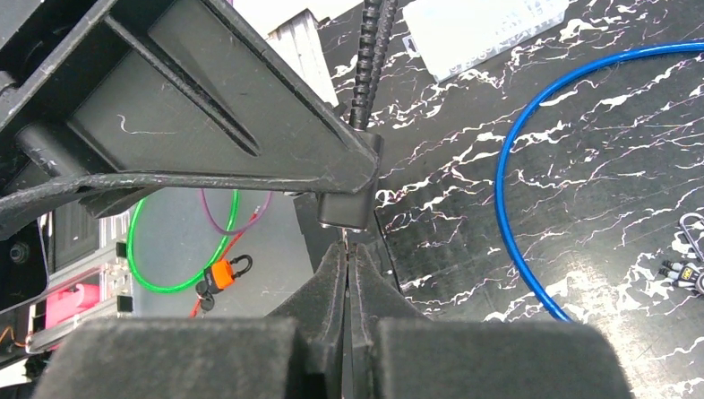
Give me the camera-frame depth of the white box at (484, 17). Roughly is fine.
~22 inches
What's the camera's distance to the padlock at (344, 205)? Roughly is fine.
~5 inches
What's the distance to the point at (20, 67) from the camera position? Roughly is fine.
~4 inches
